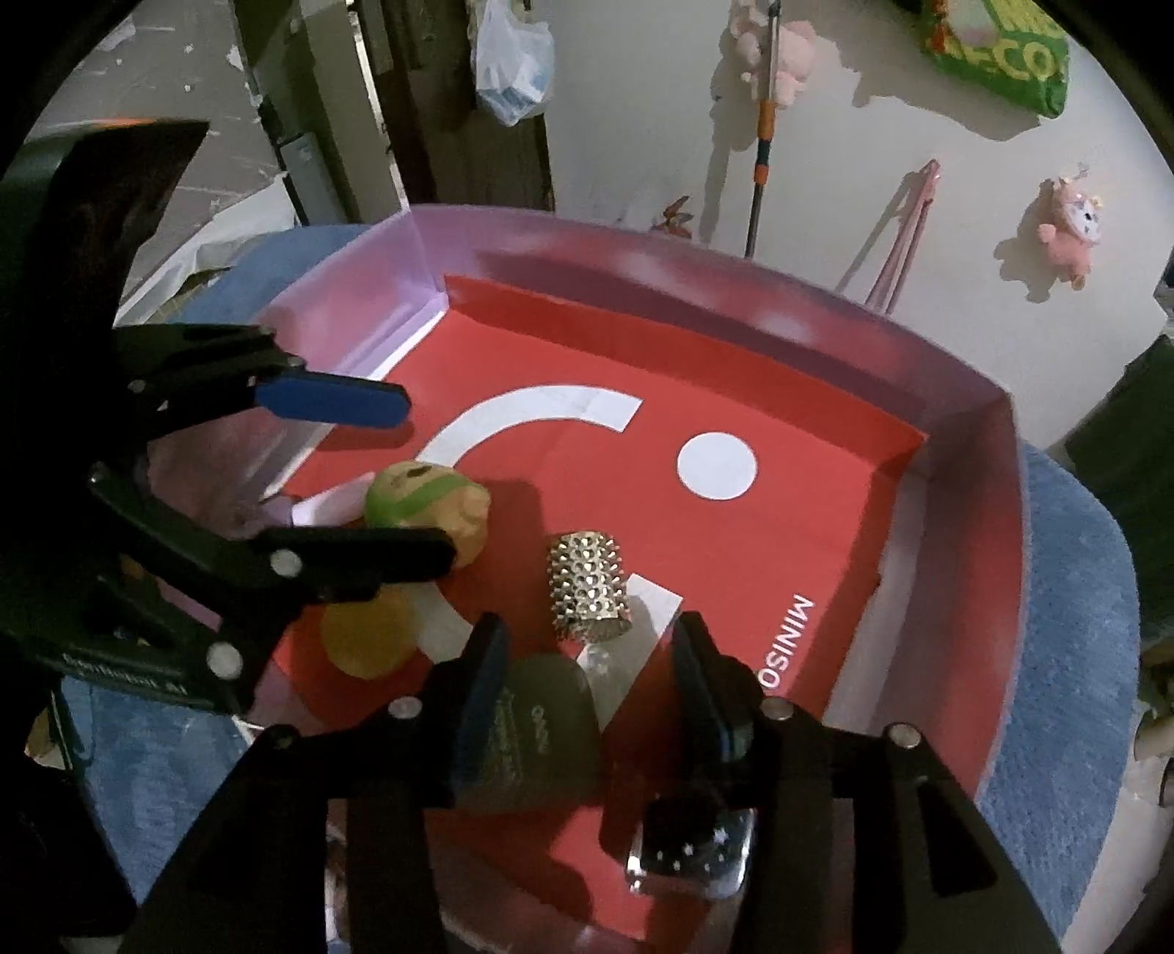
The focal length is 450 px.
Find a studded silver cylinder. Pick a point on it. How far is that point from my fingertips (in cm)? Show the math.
Where the fingertips would meet: pixel (591, 632), depth ≈ 12.9 cm
Studded silver cylinder: pixel (588, 597), depth ≈ 13.4 cm
Ahead = object depth - fingertip depth = 13.4 - 12.9 = 0.5 cm
Right of the fingertips ≈ -0.1 cm
Down from the fingertips ≈ -1.0 cm
Total distance = sqrt(ahead^2 + right^2 + down^2) = sqrt(0.5^2 + (-0.1)^2 + (-1.0)^2) = 1.1 cm
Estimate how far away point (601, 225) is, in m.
0.166
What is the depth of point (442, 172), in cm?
55.6
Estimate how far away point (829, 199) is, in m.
0.788
